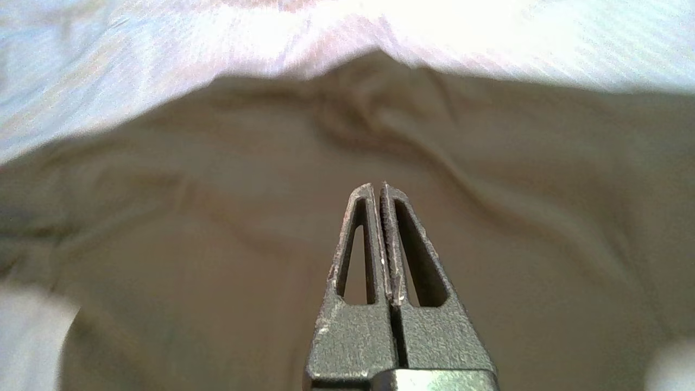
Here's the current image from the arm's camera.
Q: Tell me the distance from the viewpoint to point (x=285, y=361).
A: about 29.5 centimetres
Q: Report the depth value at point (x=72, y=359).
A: about 34.2 centimetres
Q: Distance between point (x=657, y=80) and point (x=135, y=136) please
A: about 45.9 centimetres
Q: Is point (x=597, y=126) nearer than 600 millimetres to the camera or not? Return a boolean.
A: true
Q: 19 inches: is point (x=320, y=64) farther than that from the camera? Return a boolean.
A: false
